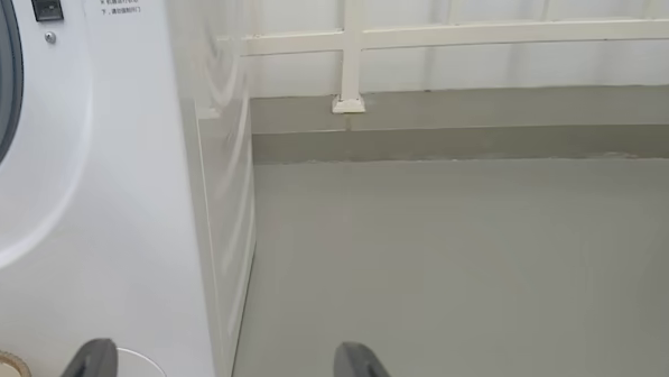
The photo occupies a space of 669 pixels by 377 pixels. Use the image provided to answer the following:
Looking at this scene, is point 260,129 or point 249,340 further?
point 260,129

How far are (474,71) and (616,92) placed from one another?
0.300 metres

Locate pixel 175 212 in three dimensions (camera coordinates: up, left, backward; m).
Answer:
(-0.018, 0.131, -0.448)

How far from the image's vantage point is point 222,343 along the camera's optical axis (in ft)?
1.858

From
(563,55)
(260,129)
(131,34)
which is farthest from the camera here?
(563,55)

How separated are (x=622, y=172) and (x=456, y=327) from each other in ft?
2.003

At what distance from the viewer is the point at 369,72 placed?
136.1cm

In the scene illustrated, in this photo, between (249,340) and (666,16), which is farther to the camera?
(666,16)

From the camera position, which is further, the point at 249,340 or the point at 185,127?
the point at 249,340

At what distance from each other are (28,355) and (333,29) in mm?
928

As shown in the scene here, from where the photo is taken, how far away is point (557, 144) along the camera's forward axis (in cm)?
126.8

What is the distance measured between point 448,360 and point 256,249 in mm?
364

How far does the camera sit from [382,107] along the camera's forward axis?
1330mm

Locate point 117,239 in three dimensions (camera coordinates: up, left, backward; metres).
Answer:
(-0.042, 0.188, -0.460)

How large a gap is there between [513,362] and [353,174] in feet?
1.880

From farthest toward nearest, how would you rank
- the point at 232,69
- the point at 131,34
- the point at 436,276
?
the point at 436,276 > the point at 232,69 > the point at 131,34

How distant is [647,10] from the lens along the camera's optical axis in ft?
4.016

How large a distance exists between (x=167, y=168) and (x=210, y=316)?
0.161 m

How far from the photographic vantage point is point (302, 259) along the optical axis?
912mm

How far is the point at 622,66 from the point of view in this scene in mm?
1398

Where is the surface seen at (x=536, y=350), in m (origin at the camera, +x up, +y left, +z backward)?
(-0.203, -0.246, -0.739)

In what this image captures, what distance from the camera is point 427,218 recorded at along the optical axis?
103.9 centimetres

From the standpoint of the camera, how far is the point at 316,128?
123.4 centimetres
